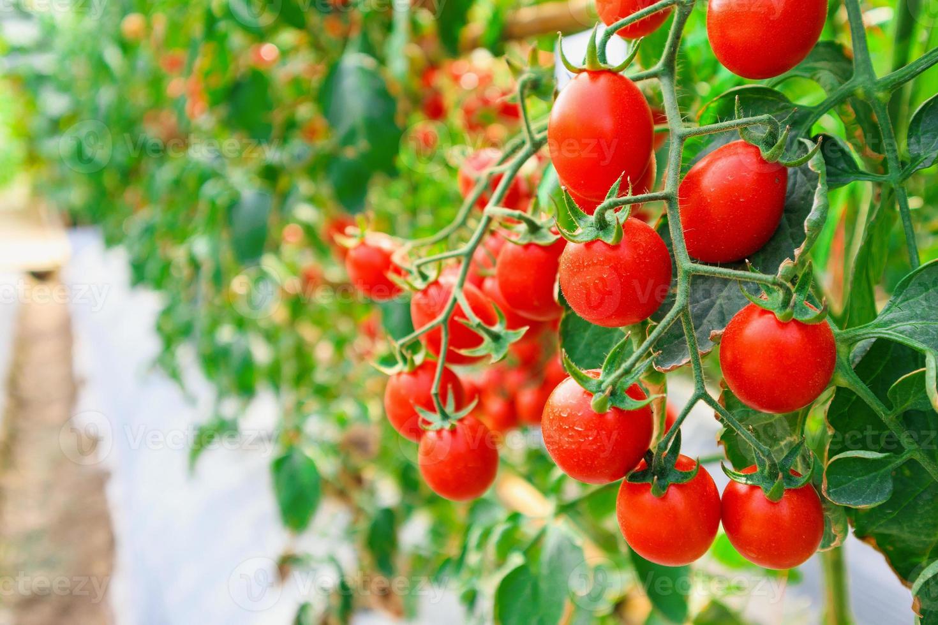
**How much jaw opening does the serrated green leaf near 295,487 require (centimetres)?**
Around 3.2 cm, I'd say.

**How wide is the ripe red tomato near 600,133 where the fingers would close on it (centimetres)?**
Just about 2.8 cm.

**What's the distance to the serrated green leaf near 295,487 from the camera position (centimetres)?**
Depth: 67.6 cm.

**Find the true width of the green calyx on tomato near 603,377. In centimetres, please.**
Approximately 2.6 cm.

